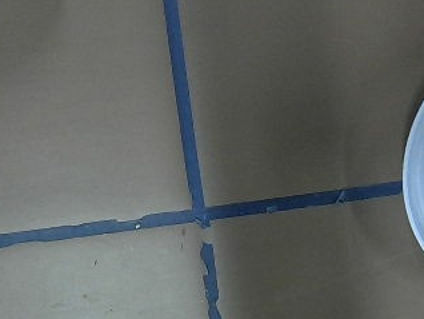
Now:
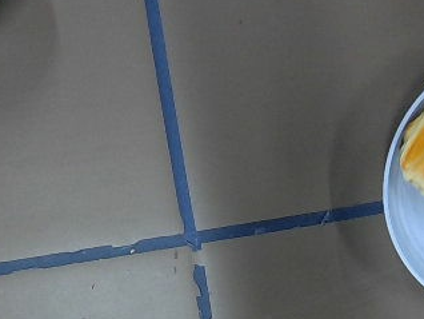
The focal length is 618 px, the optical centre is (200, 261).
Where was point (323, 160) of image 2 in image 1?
[340, 137]
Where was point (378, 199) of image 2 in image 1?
[396, 179]
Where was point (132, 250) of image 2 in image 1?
[138, 225]
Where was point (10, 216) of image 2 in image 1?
[9, 186]
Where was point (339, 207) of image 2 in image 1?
[354, 186]
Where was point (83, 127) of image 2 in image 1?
[89, 94]
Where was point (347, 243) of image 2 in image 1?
[361, 224]
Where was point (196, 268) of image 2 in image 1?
[204, 246]
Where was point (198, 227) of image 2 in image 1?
[207, 203]
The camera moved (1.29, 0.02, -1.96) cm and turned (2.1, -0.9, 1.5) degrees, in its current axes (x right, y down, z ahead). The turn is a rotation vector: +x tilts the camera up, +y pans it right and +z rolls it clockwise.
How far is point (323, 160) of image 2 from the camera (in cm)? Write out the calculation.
In image 1: (340, 137)
Lens distortion: small
With the camera's turn undone = (340, 137) rotated by (-2.1, 0.9, -1.5) degrees = (346, 156)
Shift in x = 346 - 323 = 23 px
Pixels from centre = 346 - 200 = 146 px
Depth = (focal length × move right - pixels from centre × move ahead) / shift = (618 × 1.29 - 146 × (-1.96)) / 23 = (797.22 - (-286.16)) / 23 = 1083.38 / 23 = 47.1 cm
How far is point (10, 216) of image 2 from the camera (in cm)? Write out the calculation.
In image 1: (9, 186)
Lens distortion: small
With the camera's turn undone = (9, 186) rotated by (-2.1, 0.9, -1.5) degrees = (19, 214)
Shift in x = 19 - 10 = 9 px, too small to triangulate
Depth by eye ≈ 48.4 cm
